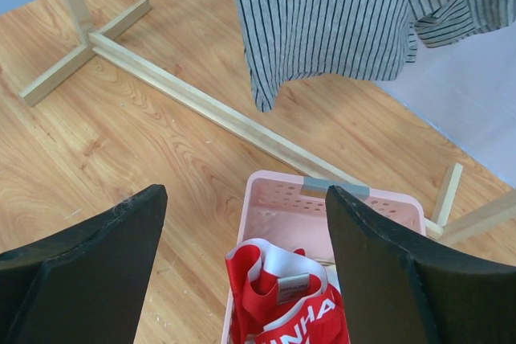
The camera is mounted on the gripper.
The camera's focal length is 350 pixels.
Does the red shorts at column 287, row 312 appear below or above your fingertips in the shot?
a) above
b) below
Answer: b
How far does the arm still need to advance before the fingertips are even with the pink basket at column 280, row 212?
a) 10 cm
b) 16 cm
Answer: b
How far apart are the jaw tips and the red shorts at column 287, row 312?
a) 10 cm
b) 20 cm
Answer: b
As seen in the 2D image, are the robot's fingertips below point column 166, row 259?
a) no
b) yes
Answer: a
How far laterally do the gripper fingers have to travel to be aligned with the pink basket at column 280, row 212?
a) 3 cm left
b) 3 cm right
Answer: b
